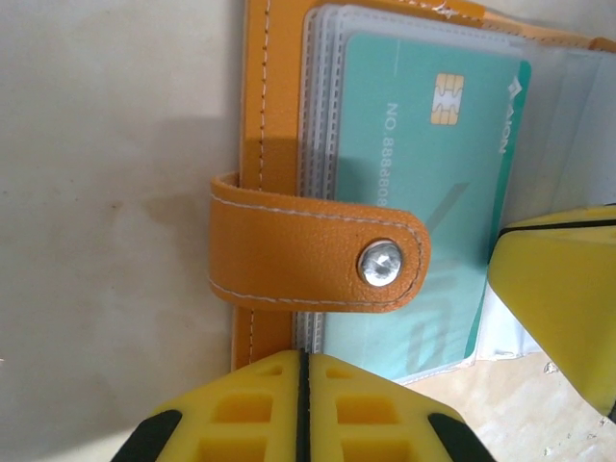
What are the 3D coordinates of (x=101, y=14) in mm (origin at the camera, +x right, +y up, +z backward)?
(-35, 38, -65)

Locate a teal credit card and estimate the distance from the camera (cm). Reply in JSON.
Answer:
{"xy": [423, 182], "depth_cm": 8.8}

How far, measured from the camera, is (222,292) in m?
0.071

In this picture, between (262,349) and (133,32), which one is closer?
(133,32)

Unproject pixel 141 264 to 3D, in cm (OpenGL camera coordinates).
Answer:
(-3.4, -0.6, -7.9)

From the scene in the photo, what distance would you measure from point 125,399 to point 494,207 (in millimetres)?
104

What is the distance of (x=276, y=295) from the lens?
0.232ft

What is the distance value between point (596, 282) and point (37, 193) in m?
0.108

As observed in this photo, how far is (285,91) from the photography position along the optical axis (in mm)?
74

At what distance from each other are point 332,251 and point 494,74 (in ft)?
0.197

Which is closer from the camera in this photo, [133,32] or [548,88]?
[133,32]

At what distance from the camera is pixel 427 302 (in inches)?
4.02

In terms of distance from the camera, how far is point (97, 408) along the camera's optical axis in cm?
8.3

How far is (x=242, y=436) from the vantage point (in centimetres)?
5.9

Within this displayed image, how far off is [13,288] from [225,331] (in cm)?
4.4

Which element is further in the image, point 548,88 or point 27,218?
point 548,88

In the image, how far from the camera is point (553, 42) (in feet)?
0.328

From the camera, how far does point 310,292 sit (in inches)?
2.81
